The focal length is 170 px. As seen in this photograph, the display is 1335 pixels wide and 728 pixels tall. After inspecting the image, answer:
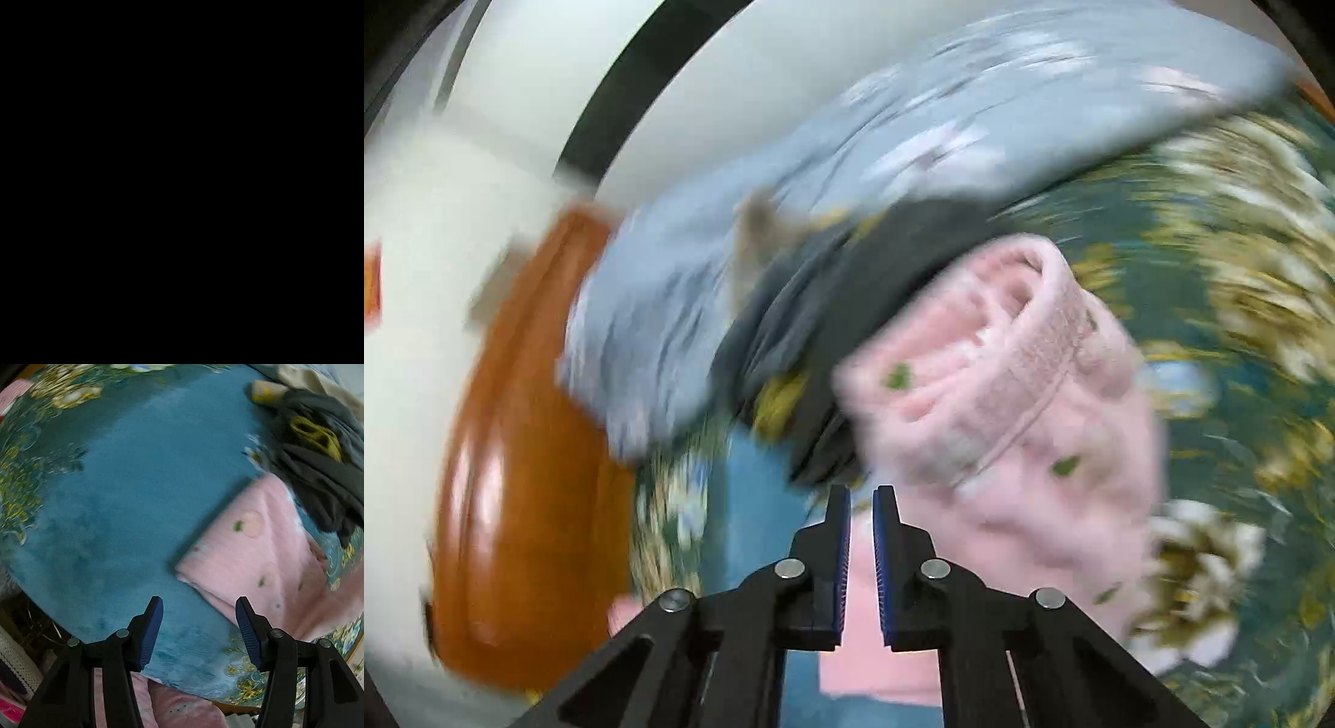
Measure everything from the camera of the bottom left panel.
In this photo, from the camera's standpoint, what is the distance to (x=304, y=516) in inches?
12.42

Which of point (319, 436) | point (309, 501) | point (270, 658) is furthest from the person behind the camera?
point (309, 501)

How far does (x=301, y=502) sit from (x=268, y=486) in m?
0.153

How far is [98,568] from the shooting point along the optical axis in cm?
24.9

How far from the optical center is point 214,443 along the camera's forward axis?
0.270 m

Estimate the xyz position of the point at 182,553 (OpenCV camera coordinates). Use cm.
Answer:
(0.0, 1.2, 27.3)

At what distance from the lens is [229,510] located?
24.6 cm

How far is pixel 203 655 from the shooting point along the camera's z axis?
0.953ft

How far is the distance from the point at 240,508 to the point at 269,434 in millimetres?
225

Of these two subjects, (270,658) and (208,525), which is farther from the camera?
(208,525)

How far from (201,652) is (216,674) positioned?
0.295 feet

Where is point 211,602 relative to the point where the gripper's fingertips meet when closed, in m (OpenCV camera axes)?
(0.035, 0.052, 0.141)

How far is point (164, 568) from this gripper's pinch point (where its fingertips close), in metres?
0.146

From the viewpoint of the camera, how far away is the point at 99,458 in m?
0.237

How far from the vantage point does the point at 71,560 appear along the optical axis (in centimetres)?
23.9

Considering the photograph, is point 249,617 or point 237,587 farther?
point 237,587

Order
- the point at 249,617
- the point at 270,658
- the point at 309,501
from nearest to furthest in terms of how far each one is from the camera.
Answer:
the point at 270,658
the point at 249,617
the point at 309,501

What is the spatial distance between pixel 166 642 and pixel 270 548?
243 mm

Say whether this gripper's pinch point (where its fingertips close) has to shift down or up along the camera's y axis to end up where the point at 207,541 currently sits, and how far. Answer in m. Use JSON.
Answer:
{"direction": "up", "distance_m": 0.047}

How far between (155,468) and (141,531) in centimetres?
10.3

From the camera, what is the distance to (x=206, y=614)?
287 mm

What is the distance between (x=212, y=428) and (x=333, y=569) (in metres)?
0.479

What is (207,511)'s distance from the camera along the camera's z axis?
0.277m

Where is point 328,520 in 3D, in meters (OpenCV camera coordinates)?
(0.330, -0.063, 0.284)

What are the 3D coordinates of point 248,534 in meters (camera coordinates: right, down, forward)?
(0.096, -0.017, 0.238)

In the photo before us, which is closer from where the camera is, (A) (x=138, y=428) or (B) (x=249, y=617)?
(B) (x=249, y=617)

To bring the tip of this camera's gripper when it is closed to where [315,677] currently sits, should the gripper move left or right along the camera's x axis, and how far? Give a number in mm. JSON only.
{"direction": "right", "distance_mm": 44}
